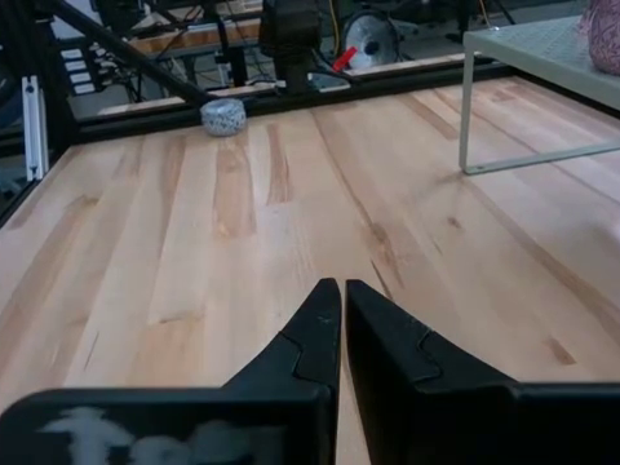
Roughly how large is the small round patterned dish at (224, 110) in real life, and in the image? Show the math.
True size: about 6.2 cm
Edges: (202, 122), (245, 113)
Apparent size = sqrt((245 - 202)^2 + (122 - 113)^2) = 44 px
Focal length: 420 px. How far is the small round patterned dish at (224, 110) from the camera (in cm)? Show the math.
Distance = focal length * true size / apparent size = 420 * 6.2 / 44 = 59.2 cm
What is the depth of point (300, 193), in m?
0.438
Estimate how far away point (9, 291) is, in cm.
35.2
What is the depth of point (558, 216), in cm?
35.7
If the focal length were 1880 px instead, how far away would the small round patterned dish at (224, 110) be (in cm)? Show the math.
Distance = focal length * true size / apparent size = 1880 * 6.2 / 44 = 264.9 cm
